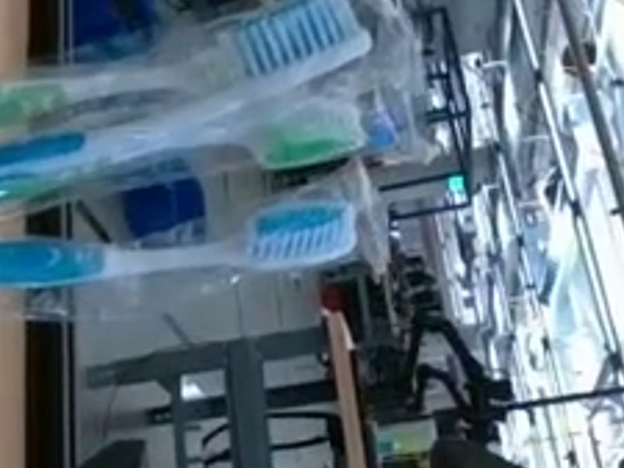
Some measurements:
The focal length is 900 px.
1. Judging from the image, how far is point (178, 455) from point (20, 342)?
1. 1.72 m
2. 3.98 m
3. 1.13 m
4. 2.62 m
4
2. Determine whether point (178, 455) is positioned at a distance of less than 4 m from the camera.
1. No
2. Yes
2
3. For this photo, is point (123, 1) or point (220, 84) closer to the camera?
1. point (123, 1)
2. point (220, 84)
2
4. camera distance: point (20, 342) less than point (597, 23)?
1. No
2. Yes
2
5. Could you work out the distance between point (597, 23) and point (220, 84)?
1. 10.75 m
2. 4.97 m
2
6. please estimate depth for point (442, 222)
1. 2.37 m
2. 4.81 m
2
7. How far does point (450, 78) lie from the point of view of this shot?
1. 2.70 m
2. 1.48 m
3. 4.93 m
3
